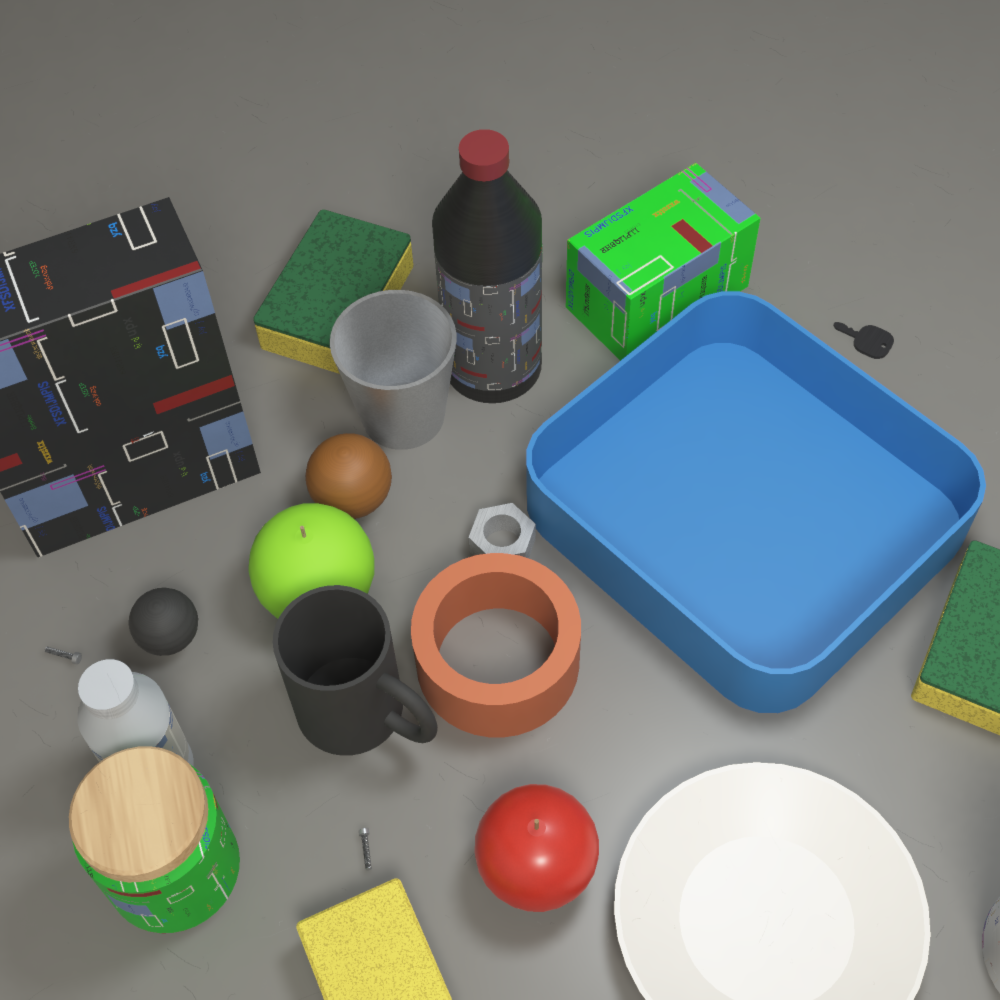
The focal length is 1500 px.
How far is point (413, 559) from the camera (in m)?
0.988
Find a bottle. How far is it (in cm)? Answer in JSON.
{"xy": [490, 273], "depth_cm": 93.7}
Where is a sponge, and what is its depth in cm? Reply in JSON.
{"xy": [329, 284], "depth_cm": 107.0}
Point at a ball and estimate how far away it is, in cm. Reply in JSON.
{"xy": [163, 621], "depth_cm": 92.3}
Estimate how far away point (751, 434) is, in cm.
103.2
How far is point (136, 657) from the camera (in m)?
0.955
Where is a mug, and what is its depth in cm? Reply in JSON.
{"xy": [338, 653], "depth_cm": 94.0}
